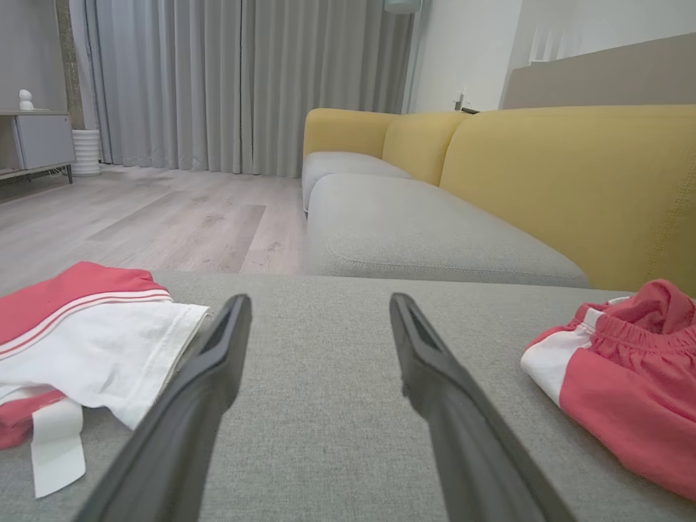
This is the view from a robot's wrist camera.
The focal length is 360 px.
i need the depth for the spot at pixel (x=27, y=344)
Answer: 0.23 metres or so.
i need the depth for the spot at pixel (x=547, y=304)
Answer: 0.46 metres or so.
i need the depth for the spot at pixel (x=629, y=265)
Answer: 0.75 metres or so.
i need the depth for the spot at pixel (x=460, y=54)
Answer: 2.39 metres or so.
